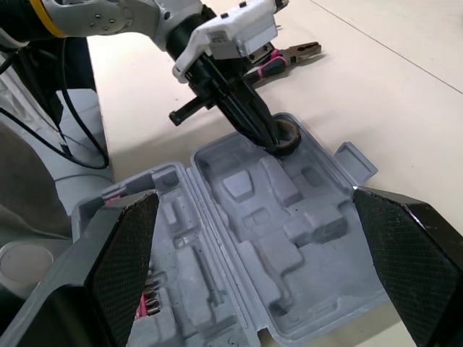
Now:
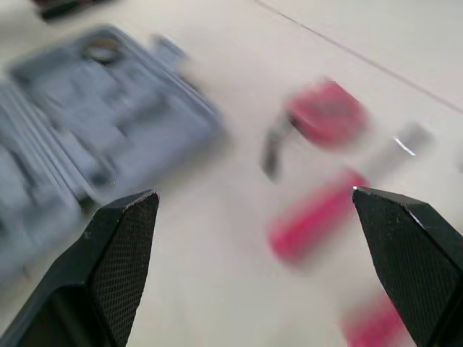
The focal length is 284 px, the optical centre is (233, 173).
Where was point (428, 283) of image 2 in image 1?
on the gripper
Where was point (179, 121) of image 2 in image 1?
[364, 256]
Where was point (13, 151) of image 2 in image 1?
[196, 249]
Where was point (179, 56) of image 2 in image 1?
[371, 172]
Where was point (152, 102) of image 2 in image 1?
[331, 219]
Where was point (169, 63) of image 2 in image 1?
[356, 178]
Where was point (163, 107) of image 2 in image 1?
[344, 230]
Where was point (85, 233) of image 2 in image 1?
on the gripper
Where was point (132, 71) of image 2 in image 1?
[309, 174]
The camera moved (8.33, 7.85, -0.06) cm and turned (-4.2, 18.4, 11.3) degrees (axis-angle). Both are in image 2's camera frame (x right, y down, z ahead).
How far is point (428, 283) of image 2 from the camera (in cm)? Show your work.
Same point in image 1: it moves with the camera, so can't triangulate
Depth by eye ≈ 6.4 cm
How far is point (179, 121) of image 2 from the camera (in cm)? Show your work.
Same point in image 1: (364, 256)
Lens distortion: small
With the camera's turn undone = (364, 256) rotated by (4.2, -18.4, -11.3) degrees = (274, 211)
Disparity in x = 274 - 179 = 95 px
Pixels from centre = 274 - 233 = 41 px
Depth = (focal length · move right - pixels from centre · move ahead) / disparity = (284 · 8.33 - 41 · (-0.06)) / 95 = (2365.72 - (-2.46)) / 95 = 2368.18 / 95 = 24.9 cm
